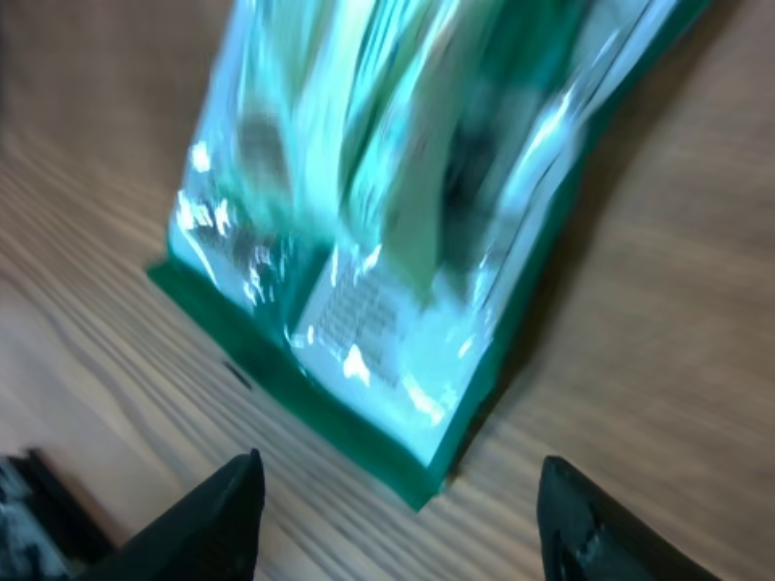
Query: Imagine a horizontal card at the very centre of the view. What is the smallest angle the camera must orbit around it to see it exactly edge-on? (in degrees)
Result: 51
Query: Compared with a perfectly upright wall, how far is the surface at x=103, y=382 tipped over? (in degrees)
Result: 90
